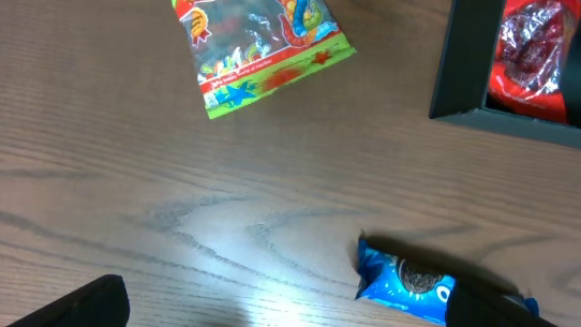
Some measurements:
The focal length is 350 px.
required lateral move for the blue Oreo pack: right
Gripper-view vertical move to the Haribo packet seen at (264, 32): up
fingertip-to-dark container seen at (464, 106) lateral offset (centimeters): right: 14
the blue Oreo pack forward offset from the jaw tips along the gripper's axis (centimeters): 15
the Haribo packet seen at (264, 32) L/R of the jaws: left
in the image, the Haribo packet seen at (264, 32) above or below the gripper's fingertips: above
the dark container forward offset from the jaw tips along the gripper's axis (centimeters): 19
